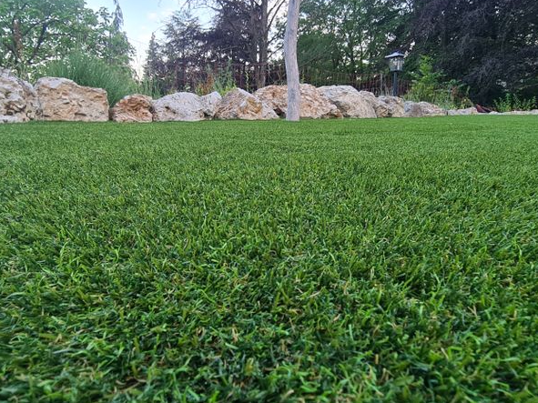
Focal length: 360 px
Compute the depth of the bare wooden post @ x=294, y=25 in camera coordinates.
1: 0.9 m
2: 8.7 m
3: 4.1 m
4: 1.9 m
3
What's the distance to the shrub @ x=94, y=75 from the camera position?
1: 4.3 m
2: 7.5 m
1
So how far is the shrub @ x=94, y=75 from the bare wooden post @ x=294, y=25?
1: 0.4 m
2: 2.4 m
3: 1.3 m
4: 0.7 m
2
